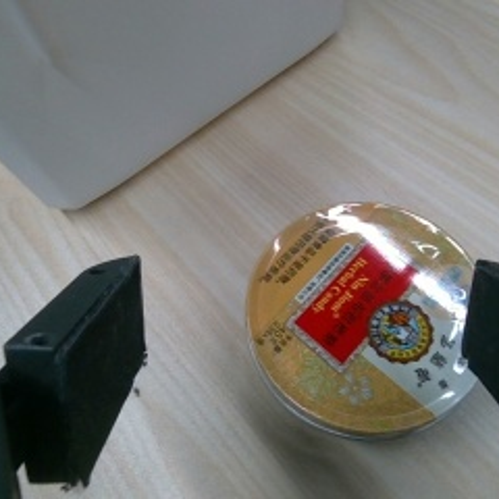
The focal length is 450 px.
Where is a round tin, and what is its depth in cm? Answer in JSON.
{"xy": [362, 277], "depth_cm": 13.5}
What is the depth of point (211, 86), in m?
0.176
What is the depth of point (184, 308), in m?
0.161
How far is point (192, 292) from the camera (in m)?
0.163
